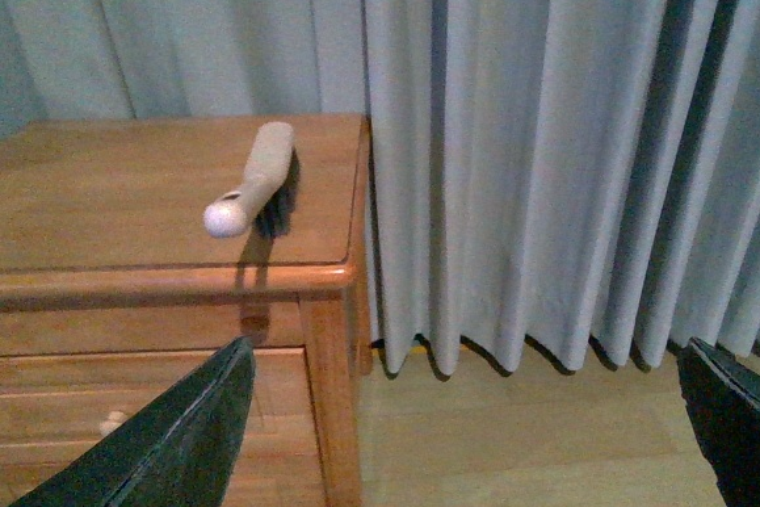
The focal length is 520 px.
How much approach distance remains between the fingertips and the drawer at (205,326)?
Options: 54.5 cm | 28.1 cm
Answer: 28.1 cm
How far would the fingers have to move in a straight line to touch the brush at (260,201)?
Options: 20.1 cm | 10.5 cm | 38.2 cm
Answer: 38.2 cm
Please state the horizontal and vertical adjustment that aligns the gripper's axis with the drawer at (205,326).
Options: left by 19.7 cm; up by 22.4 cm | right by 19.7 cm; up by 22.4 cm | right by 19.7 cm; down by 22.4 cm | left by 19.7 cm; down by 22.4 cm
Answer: left by 19.7 cm; down by 22.4 cm
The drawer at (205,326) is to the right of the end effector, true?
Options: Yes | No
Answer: No
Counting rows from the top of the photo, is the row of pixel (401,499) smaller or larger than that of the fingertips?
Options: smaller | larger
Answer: larger
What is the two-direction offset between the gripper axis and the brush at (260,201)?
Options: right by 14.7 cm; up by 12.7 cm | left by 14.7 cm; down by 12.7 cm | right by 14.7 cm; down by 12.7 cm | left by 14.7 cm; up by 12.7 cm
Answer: left by 14.7 cm; down by 12.7 cm
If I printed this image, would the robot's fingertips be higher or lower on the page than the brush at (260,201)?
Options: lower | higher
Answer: lower
